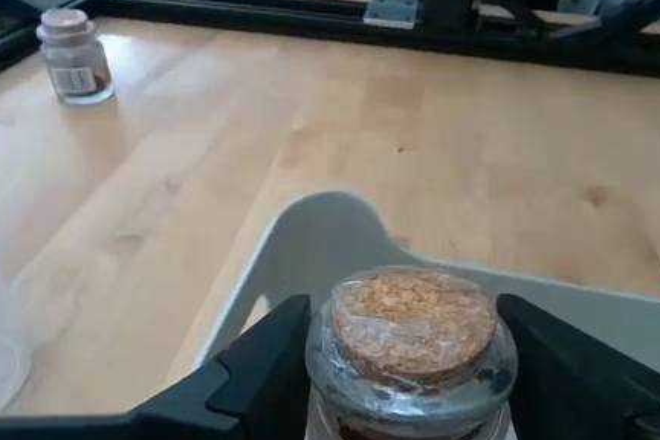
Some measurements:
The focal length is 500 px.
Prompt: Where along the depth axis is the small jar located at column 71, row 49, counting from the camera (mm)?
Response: ~349 millimeters

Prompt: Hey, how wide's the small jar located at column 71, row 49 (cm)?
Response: ~4.0 centimeters

